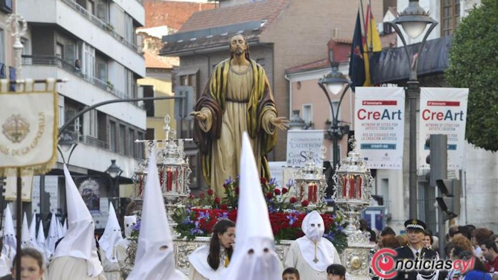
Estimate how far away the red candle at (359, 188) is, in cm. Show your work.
Opposite edges: (359, 174), (359, 199)
Physical span ≈ 33.6 cm
Span in the image = 199 - 174 = 25 px
Focal length ≈ 1640 px
Depth = focal length · physical span / span in the image = 1640 · 33.6 / 25 = 2204.2 cm
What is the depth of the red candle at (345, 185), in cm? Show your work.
Opposite edges: (345, 175), (344, 196)
Physical span ≈ 28.8 cm
Span in the image = √((345 - 344)² + (196 - 175)²) = 21 px
Depth = focal length · physical span / span in the image = 1640 · 28.8 / 21 = 2249.1 cm
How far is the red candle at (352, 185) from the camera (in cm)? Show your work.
Opposite edges: (352, 175), (351, 199)
Physical span ≈ 32.4 cm
Span in the image = √((352 - 351)² + (199 - 175)²) = 24 px
Depth = focal length · physical span / span in the image = 1640 · 32.4 / 24 = 2214.0 cm
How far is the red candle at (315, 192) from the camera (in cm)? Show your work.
Opposite edges: (314, 183), (314, 203)
Physical span ≈ 26.4 cm
Span in the image = 203 - 183 = 20 px
Depth = focal length · physical span / span in the image = 1640 · 26.4 / 20 = 2164.8 cm
